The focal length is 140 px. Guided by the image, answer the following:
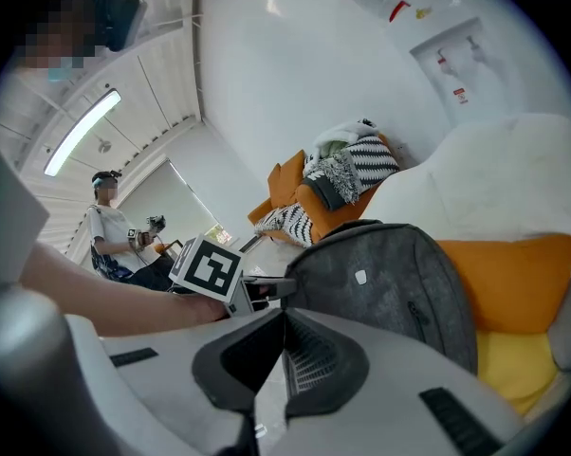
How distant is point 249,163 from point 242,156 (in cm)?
21.3

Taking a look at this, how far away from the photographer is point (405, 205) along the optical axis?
0.295 m

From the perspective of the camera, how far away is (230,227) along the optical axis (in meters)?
2.624

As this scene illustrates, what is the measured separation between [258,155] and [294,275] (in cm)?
204.2

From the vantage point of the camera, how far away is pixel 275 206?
72.33 inches

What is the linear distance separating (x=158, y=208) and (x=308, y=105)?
294.8cm

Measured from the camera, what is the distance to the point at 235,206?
8.612ft

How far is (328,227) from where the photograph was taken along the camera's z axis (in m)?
0.505

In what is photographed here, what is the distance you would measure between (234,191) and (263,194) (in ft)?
1.806

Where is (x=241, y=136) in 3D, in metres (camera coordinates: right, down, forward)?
(-0.644, -1.352, 1.867)

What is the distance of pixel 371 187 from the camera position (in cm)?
50.1

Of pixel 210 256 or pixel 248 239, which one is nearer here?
pixel 210 256

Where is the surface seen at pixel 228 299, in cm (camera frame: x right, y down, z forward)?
(-6.3, 7.7, 14.0)

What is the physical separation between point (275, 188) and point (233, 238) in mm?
1425

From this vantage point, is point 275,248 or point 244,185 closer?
point 275,248

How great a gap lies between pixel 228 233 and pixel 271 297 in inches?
104.13

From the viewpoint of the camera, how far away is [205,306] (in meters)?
0.150

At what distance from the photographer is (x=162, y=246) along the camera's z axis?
1.867m

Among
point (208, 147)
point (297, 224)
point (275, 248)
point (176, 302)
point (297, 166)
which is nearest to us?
point (176, 302)

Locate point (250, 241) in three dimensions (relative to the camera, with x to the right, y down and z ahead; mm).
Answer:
(-679, 258, 2752)

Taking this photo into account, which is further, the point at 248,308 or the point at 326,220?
the point at 326,220

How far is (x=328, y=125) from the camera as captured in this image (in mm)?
874

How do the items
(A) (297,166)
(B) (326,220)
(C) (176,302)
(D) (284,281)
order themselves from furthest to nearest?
(A) (297,166) > (B) (326,220) > (D) (284,281) > (C) (176,302)
